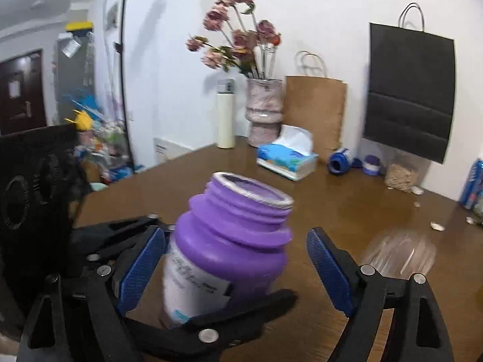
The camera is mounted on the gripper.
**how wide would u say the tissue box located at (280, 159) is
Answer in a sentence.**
Width-wise, the tissue box located at (280, 159) comes in at 7.1 cm.

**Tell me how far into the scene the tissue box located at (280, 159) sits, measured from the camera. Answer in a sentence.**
Looking through the camera, the tissue box located at (280, 159) is about 50.6 cm away.

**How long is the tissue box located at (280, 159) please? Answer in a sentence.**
The actual length of the tissue box located at (280, 159) is close to 16.1 cm.

